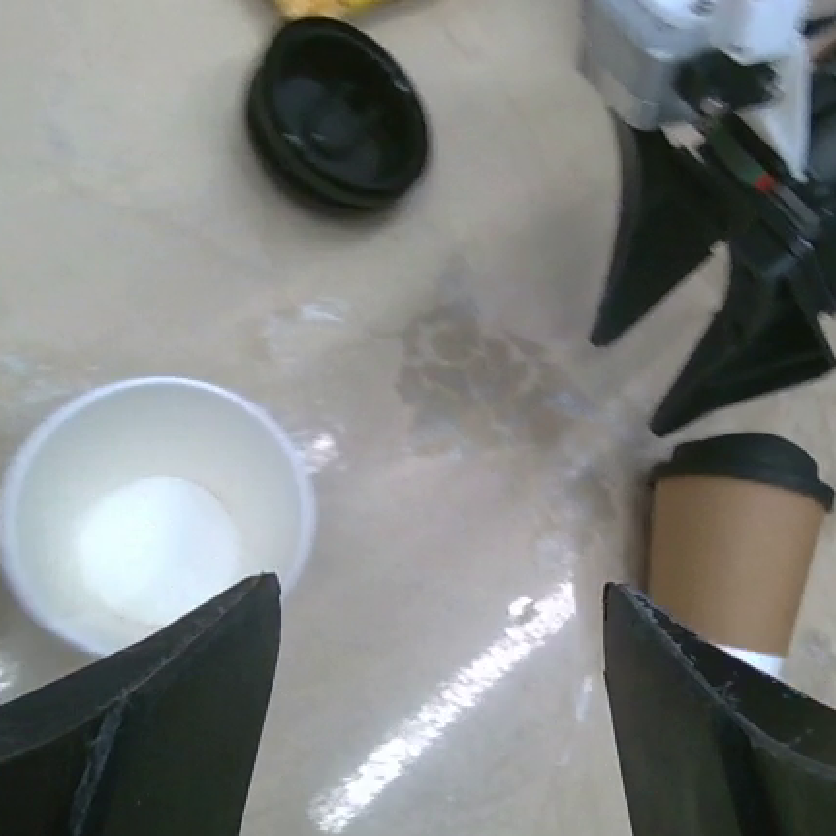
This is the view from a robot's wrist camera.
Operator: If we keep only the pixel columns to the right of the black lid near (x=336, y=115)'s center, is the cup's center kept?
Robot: no
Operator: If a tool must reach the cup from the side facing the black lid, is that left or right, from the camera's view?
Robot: right
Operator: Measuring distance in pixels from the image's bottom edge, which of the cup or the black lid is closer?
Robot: the cup
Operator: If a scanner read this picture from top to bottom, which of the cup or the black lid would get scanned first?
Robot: the black lid
